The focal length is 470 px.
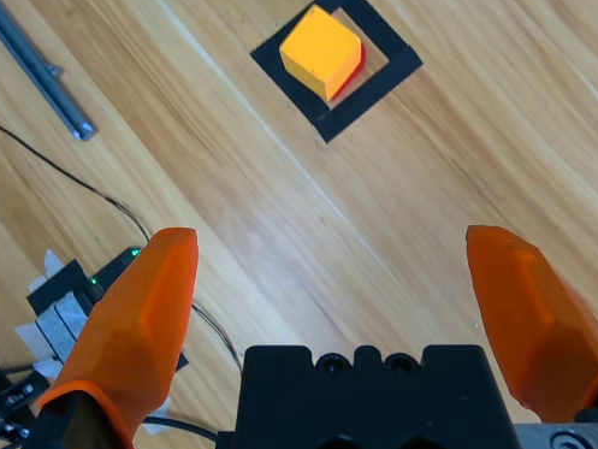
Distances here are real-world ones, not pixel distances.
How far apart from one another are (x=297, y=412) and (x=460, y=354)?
0.099 ft

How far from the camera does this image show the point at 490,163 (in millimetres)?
370

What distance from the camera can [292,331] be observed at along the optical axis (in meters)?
0.387

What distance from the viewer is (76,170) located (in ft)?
1.355

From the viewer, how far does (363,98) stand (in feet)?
1.259

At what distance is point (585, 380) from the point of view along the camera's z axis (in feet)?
0.308

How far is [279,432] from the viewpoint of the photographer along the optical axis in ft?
0.226

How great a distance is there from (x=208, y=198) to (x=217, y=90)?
0.091 m

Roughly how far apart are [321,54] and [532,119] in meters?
0.178

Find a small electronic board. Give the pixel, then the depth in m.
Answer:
(80, 303), 0.388 m

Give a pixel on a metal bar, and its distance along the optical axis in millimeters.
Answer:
(15, 34), 408 millimeters

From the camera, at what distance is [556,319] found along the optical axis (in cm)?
10.0

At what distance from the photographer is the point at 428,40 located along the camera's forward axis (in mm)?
378

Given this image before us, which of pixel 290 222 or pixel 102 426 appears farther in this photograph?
pixel 290 222

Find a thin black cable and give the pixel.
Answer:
[65,173]

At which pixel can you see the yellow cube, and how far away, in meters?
[321, 53], 0.325 meters

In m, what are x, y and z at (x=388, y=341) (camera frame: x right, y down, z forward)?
(0.072, 0.093, 0.377)

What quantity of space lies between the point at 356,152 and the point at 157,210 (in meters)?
0.175

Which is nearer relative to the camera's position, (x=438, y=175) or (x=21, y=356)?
(x=438, y=175)

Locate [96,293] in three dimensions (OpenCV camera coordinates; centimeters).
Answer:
(-16.5, 5.6, 39.1)

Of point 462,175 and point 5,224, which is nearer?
point 462,175

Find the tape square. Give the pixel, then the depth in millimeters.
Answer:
(382, 82), 382 millimeters
